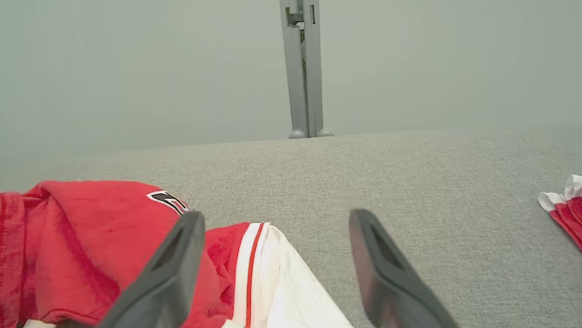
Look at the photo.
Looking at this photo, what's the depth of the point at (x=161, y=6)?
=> around 30.6 in
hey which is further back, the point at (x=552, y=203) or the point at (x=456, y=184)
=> the point at (x=456, y=184)
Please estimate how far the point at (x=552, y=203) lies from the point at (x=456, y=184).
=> around 3.1 in
